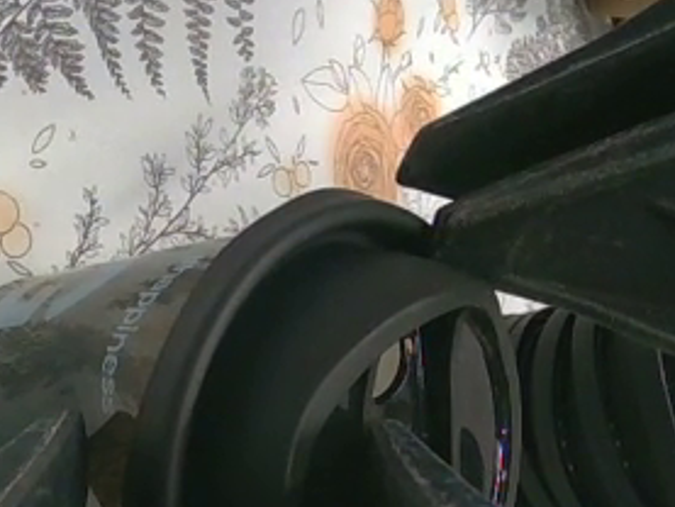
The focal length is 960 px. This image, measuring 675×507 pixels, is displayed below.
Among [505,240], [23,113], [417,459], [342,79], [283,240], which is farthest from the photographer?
[342,79]

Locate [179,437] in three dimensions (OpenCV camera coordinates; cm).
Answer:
(-2.1, 2.5, 12.5)

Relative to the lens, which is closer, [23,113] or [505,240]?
[505,240]

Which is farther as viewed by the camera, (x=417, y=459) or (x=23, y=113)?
(x=23, y=113)

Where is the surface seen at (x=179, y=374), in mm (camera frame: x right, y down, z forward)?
(-21, 16, 127)

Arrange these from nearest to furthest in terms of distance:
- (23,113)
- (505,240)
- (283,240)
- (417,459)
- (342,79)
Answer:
(417,459), (283,240), (505,240), (23,113), (342,79)

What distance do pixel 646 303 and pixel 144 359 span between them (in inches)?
3.51

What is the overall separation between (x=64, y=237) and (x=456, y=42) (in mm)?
214

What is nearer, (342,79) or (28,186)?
(28,186)

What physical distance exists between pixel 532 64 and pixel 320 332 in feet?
1.129

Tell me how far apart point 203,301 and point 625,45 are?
91 mm

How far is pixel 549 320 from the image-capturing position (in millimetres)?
351

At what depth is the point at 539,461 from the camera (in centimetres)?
33.4

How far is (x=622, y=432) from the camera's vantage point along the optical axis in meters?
0.320

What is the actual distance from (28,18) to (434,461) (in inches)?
5.98

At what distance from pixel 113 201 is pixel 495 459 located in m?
0.118

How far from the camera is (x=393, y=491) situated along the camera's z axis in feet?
0.381

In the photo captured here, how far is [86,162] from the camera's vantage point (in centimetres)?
23.2

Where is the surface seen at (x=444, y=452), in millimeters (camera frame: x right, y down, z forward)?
(18, 34, 162)

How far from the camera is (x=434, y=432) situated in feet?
0.529

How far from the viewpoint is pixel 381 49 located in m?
0.345

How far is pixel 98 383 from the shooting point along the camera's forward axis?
147mm

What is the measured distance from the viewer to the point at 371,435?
13.5 cm
